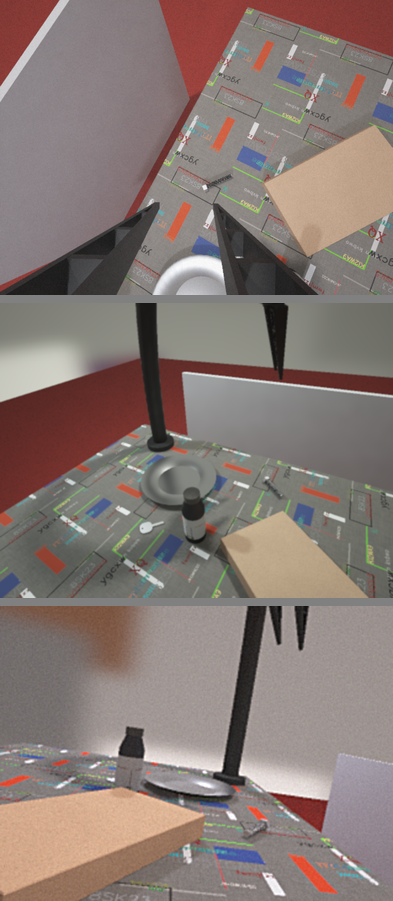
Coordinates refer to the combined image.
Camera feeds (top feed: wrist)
1. Suppose you drive the end effector forward by 48 cm. Would you still come up short of the box? Return JSON.
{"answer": false}
2. Would the gripper have to move left or right to meet the bolt? Return JSON.
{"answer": "right"}
3. How far does the hand have to reach forward to get level with the bolt, in cm? Return JSON.
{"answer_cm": 25.9}
4. L/R offset to the box from the tips, in cm? Return JSON. Positive means right.
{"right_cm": 26.4}
